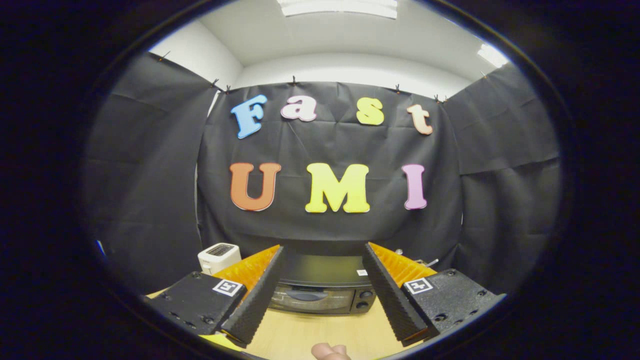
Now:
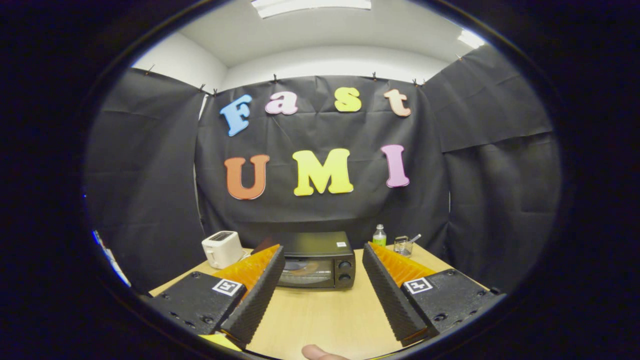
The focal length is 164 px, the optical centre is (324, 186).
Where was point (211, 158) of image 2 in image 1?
[216, 160]
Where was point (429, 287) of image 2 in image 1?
on the gripper
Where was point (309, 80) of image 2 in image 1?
[330, 86]
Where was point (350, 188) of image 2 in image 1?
[366, 208]
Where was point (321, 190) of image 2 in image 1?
[335, 208]
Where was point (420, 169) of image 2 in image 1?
[438, 191]
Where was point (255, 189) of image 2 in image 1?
[262, 200]
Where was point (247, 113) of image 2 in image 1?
[260, 115]
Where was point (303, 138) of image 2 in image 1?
[320, 149]
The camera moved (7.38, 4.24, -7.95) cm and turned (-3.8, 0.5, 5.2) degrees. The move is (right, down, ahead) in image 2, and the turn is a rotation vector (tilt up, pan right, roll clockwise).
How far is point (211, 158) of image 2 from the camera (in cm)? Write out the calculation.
Same point in image 1: (216, 160)
Lens distortion: too large to triangulate
Depth by eye ~ 89.4 cm
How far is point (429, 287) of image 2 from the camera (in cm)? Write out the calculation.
Same point in image 1: it moves with the camera, so can't triangulate
Depth by eye ~ 5.5 cm
